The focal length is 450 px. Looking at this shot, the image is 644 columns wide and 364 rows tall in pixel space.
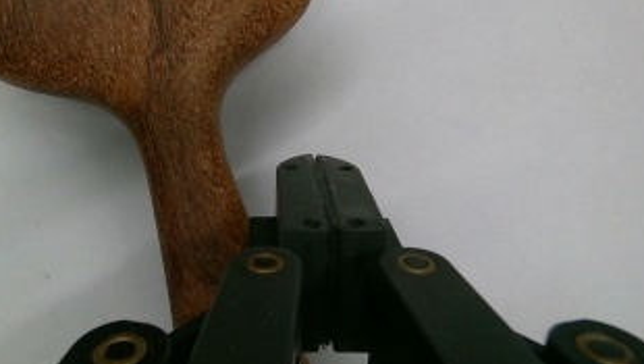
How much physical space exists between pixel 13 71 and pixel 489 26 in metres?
0.132

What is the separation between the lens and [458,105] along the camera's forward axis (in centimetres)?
13.7

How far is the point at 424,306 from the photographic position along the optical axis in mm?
64

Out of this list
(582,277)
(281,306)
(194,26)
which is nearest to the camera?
(281,306)

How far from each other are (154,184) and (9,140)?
0.181 ft

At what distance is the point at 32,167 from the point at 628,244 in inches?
6.48

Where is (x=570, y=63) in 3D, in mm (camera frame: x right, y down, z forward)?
(77, -37, 149)

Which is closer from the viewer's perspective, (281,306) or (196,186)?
(281,306)

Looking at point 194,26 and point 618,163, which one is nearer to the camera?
point 194,26

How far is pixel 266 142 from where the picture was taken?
0.124 m

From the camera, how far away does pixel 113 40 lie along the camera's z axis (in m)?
0.083

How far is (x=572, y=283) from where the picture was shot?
127 millimetres

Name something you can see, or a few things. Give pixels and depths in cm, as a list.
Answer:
- wooden brush (156, 61): 8.5 cm

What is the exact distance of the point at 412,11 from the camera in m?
0.144

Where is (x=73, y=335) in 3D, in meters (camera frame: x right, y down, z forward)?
(-0.059, 0.037, 0.101)

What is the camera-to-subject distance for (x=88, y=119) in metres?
0.117

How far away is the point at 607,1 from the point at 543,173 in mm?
69

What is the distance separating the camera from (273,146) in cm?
12.4
